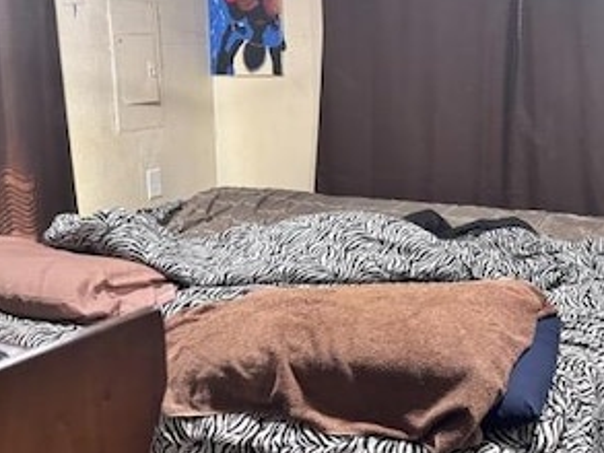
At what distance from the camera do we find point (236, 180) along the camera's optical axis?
4169mm

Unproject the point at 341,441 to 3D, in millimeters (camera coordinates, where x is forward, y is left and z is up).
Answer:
(1548, -68, -364)

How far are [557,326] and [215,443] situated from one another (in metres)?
0.74

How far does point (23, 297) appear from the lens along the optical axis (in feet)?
7.06

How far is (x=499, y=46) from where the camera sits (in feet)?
10.8

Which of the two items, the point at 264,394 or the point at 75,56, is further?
the point at 75,56

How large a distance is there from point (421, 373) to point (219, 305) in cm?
56

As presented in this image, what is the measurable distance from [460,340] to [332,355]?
223 mm

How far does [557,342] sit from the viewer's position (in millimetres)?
1796

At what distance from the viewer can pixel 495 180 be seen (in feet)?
11.2

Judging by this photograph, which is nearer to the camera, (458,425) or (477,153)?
(458,425)

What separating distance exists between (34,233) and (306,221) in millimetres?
1193

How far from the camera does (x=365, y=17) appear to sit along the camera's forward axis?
140 inches

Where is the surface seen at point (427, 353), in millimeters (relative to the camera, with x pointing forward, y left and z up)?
(1526, -214, -213)

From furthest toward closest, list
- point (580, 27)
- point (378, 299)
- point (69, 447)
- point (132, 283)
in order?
point (580, 27) → point (132, 283) → point (378, 299) → point (69, 447)

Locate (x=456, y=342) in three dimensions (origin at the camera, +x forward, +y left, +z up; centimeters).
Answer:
(154, -27, -20)

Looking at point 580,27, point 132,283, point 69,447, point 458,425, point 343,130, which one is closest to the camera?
point 69,447

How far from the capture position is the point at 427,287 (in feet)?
6.15

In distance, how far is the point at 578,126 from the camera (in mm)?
3224

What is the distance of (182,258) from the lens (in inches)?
91.8

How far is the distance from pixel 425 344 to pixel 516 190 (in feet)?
6.48

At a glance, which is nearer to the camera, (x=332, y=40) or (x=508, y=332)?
(x=508, y=332)

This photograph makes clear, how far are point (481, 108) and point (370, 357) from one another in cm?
203
